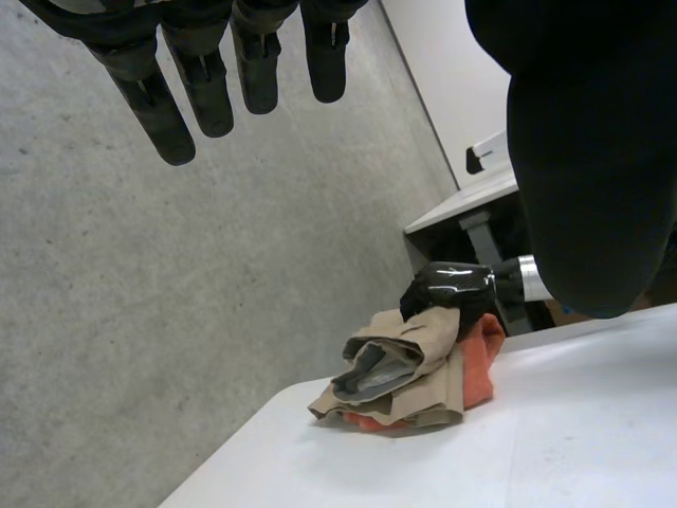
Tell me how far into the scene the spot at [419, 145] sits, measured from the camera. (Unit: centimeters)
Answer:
231.2
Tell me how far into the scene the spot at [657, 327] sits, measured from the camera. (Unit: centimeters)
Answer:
51.4
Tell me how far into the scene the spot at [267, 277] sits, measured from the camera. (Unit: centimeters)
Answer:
100.6
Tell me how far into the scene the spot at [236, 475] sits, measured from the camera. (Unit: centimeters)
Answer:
62.4
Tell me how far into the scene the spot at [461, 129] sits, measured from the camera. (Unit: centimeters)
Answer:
247.6
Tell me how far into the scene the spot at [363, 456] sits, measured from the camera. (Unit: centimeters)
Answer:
52.2
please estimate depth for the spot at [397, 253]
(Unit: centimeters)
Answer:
165.2
